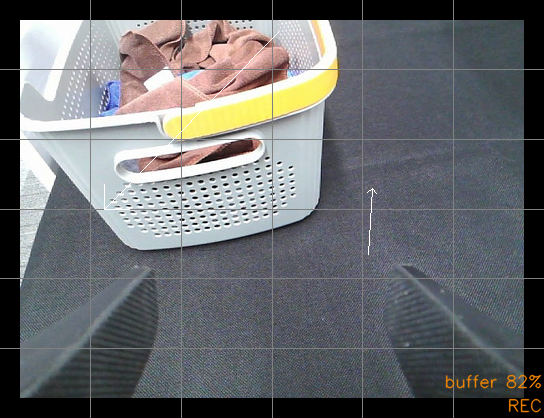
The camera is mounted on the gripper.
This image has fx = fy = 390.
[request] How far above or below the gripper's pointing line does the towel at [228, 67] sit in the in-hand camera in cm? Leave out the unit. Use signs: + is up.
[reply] 4.7
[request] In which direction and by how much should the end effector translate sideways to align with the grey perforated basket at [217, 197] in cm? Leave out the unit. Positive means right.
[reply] -4.7
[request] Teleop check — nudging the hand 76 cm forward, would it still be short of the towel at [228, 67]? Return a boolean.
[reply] False
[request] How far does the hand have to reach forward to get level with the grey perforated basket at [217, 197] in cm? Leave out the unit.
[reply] 24.0
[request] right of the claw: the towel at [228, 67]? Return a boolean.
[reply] False
